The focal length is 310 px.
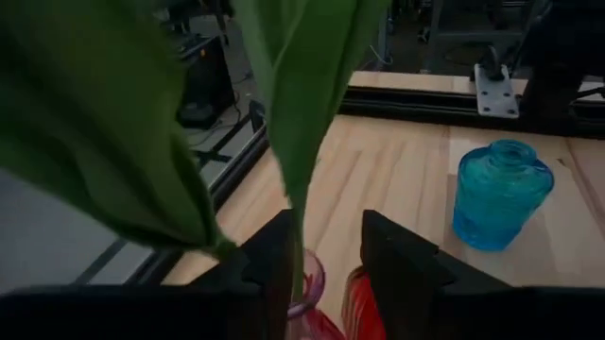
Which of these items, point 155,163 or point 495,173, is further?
point 495,173

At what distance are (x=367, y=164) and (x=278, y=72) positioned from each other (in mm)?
327

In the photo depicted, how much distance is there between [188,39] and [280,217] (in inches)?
92.33

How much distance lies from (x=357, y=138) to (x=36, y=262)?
1631mm

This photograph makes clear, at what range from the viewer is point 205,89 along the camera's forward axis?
2020 millimetres

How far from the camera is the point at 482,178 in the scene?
0.807 feet

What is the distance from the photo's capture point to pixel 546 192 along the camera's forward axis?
0.751 feet

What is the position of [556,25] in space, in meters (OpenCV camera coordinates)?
(0.285, -0.167, 0.343)

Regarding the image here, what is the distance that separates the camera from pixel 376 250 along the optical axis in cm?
9.1

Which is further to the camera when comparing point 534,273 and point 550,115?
point 550,115

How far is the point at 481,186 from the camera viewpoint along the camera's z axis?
0.246m

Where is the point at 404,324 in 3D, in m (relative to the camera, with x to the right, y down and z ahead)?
(0.024, 0.037, 0.074)

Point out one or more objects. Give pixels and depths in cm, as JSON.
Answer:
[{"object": "tulip stem", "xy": [296, 203], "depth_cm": 11.0}]

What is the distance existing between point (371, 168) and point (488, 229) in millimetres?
158

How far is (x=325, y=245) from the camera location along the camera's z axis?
0.310 m

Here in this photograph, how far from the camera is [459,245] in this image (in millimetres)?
292

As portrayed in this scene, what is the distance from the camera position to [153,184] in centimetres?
8.5

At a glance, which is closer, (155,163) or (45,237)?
(155,163)
